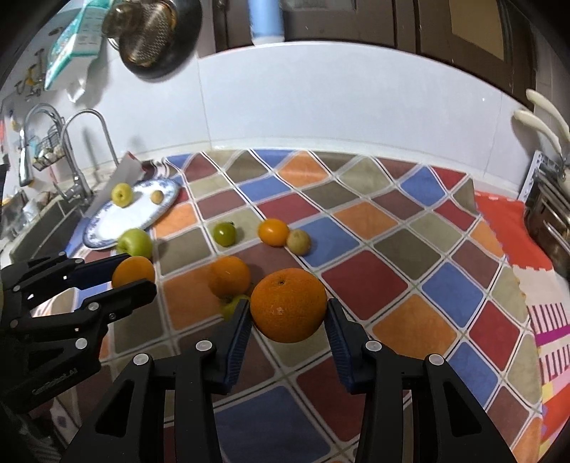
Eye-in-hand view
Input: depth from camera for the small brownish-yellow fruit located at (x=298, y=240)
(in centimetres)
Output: Close to 22.3 centimetres.
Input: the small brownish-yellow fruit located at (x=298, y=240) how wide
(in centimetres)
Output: 2.6 centimetres or so.
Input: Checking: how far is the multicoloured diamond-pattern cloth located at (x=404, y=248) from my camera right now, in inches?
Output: 9.3 inches, roughly.
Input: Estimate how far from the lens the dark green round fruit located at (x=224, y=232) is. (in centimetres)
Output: 24.3 centimetres, roughly.
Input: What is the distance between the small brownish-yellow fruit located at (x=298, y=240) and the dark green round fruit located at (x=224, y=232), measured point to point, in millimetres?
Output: My estimate is 85 millimetres.
